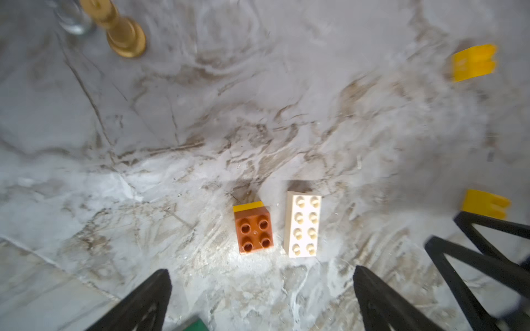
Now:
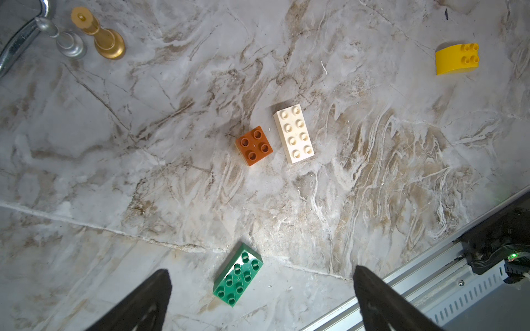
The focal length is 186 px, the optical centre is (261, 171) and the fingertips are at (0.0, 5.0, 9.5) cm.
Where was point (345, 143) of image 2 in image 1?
[350, 246]
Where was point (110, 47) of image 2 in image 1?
[125, 44]
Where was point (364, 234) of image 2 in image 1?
out of view
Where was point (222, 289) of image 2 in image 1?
out of view
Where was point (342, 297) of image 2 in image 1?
out of view
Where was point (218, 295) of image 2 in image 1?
out of view
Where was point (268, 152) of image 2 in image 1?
[267, 247]
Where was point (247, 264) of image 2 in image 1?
out of view
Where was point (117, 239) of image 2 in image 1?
[45, 269]
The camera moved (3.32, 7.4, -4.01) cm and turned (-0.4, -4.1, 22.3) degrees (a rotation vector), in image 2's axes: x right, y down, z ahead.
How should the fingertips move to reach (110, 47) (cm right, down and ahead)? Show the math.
Same point in image 1: (125, 44)
Lens distortion: small
Corrected for the turn = (125, 44) rotated by (0.4, 4.1, -22.3) degrees = (108, 105)
Parallax in y = 105 - 47 = 58 px
Pixels from centre = 105 - 171 = -66 px
Depth = (focal length * move down - pixels from centre * move ahead) / parallax = (186 * 7.4 - (-66) * (-4.01)) / 58 = (1376.4 - 264.66) / 58 = 1111.74 / 58 = 19.2 cm
Right of the camera: about -15.6 cm
Down from the camera: about -12.1 cm
From the fingertips = (right, down, depth) - fingertips = (-15.6, -12.1, 19.2) - (0.0, 5.0, 9.5) = (-15.6, -17.1, 9.7) cm
Between the fingers? no
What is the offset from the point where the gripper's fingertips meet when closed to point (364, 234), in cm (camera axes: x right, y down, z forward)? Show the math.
Same point in image 1: out of view, so can't triangulate
Estimated depth: about 28.0 cm
Right of the camera: about 15.5 cm
Down from the camera: about 8.7 cm
From the fingertips = (right, down, depth) - fingertips = (15.5, 8.7, 28.0) - (0.0, 5.0, 9.5) = (15.5, 3.7, 18.5) cm
Between the fingers? no
